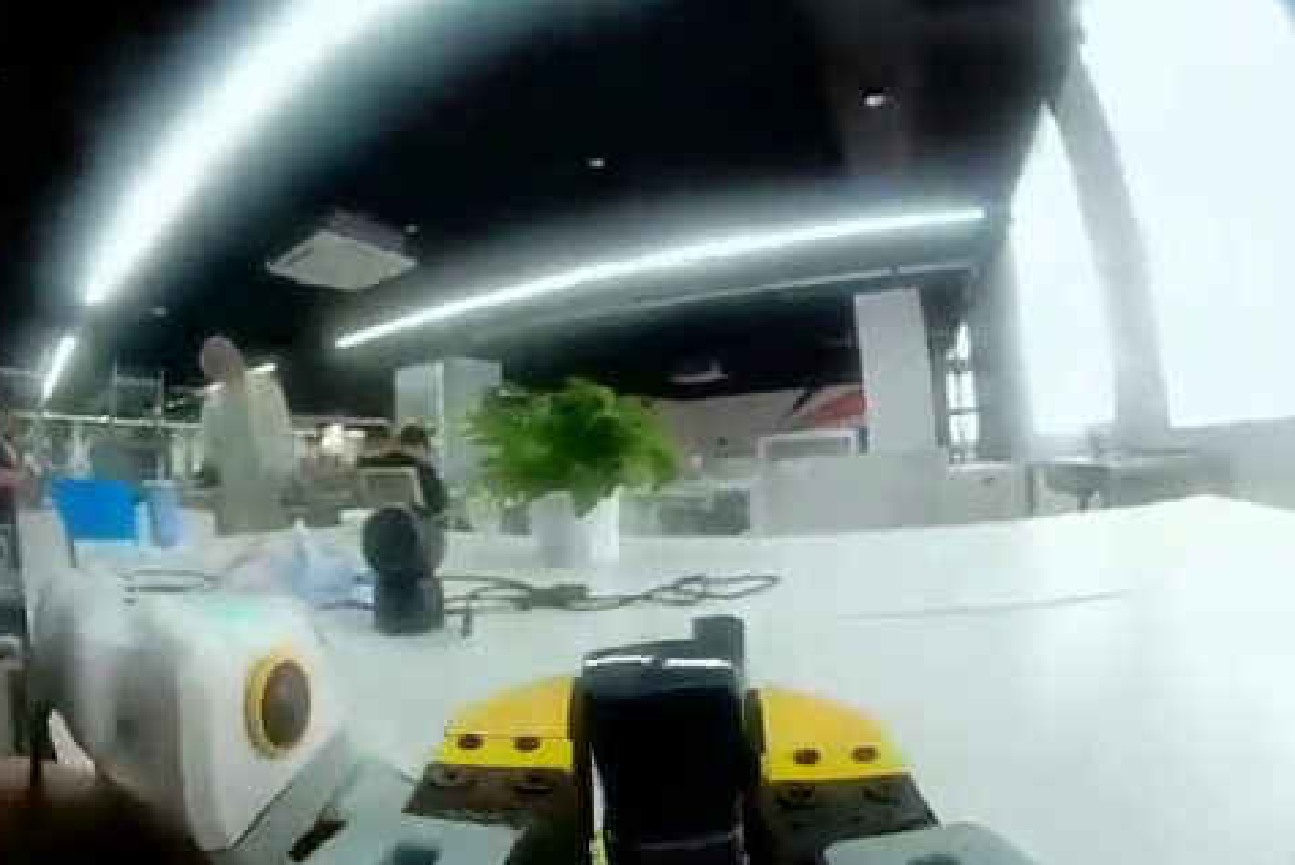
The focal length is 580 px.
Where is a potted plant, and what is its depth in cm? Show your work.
Location: (573, 446)
Edge pixels: (518, 500), (649, 407)
Apparent size = √((649 - 518)² + (500 - 407)²) = 161 px
Actual size ≈ 26.3 cm
Distance from the camera = focal length × actual size / apparent size = 580 × 26.3 / 161 = 94.7 cm
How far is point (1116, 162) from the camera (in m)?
1.782
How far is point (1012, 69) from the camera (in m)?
2.256
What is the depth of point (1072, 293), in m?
2.657
